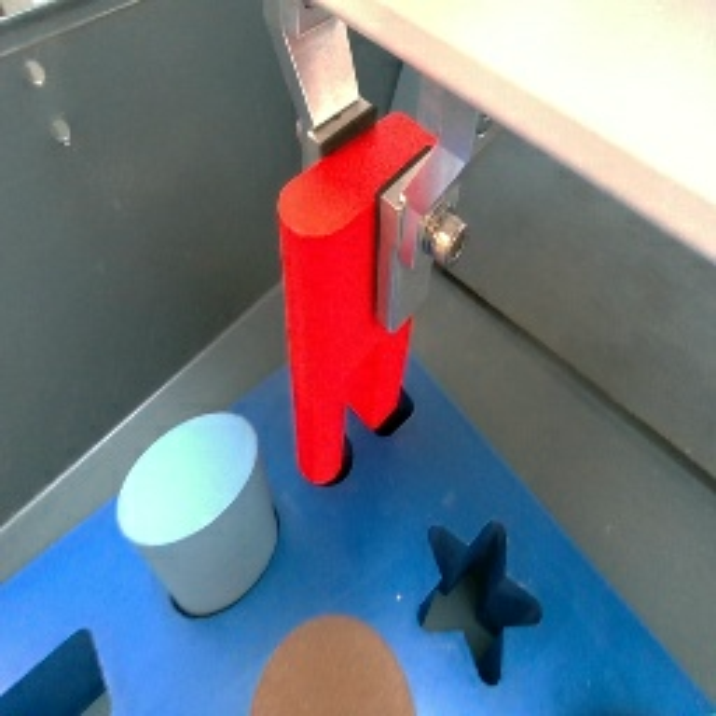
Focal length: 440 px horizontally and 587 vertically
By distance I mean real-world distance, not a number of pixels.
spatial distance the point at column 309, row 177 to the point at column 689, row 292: 231 mm
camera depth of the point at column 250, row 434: 138 mm
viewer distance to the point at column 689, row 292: 240 mm
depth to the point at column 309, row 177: 126 mm
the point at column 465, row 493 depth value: 184 mm
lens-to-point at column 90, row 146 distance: 211 mm
